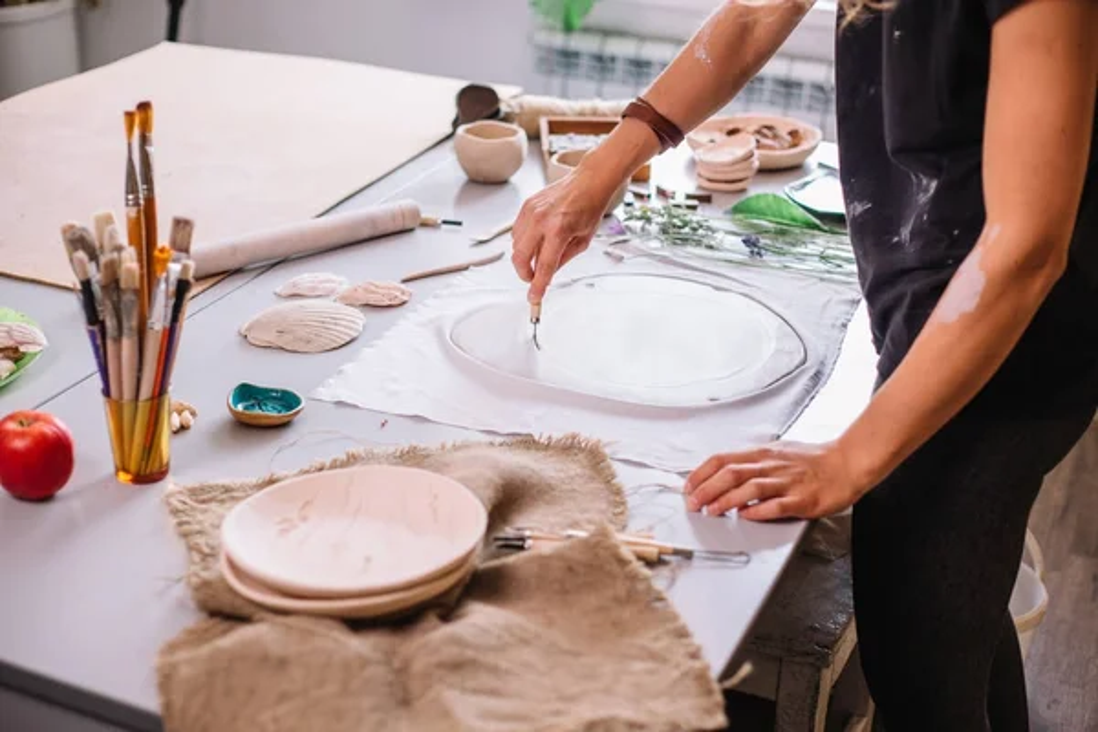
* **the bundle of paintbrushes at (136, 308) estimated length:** 0.9 feet
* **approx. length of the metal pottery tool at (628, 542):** 0.6 feet
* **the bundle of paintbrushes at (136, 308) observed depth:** 5.1 feet
